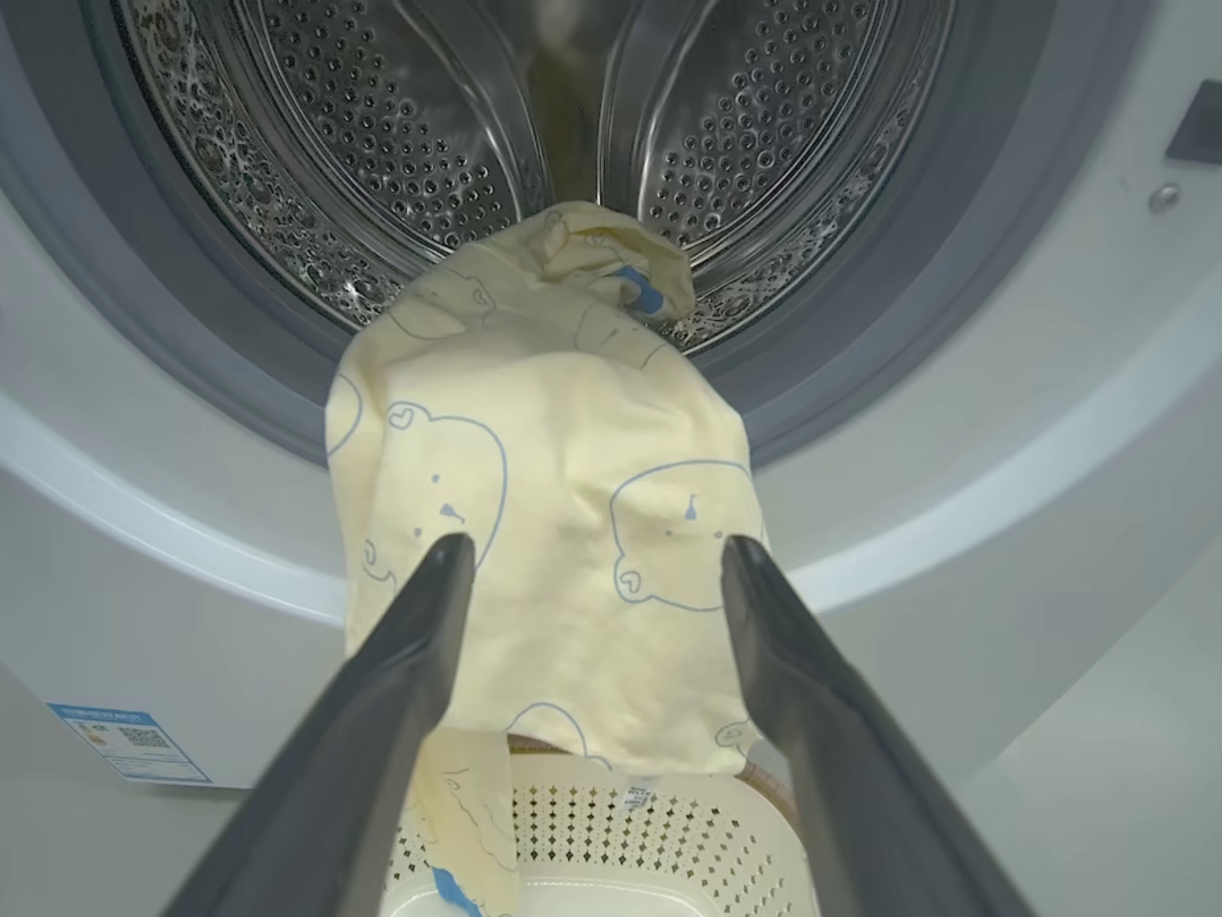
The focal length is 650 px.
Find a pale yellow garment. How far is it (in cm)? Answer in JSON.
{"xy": [534, 431], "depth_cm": 23.8}
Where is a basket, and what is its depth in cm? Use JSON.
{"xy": [675, 874], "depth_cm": 42.7}
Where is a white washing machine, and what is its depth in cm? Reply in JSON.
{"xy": [1109, 279], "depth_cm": 20.9}
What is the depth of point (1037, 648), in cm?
33.5
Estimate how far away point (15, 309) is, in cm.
21.3
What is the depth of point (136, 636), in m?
0.303
